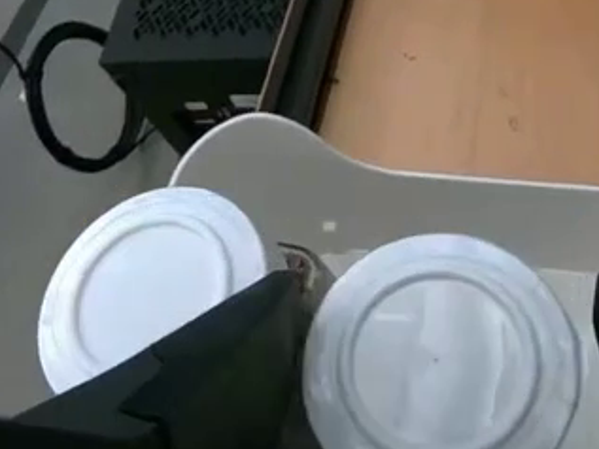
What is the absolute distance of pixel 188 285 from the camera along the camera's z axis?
111 millimetres

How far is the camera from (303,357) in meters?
0.10

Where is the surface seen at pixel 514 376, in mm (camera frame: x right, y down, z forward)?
(30, 21, 82)

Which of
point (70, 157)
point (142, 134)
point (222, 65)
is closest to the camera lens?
point (222, 65)

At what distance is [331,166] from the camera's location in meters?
0.18

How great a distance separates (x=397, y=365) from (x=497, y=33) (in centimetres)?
20.4

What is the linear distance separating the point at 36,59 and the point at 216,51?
57.1 cm

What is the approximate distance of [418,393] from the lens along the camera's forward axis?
0.09 m

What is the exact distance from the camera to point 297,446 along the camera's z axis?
100 mm

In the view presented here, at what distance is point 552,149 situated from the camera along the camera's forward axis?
221 millimetres

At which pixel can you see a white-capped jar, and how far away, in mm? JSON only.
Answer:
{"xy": [441, 348], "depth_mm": 87}

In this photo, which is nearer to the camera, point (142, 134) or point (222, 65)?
point (222, 65)

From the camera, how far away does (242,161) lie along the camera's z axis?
17.1 cm

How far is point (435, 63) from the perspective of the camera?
0.825ft

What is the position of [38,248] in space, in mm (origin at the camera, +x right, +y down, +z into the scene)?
(-515, 45, 1323)

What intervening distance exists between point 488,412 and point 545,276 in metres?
0.13

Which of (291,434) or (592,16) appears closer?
(291,434)

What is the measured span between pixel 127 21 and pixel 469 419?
2.317 feet
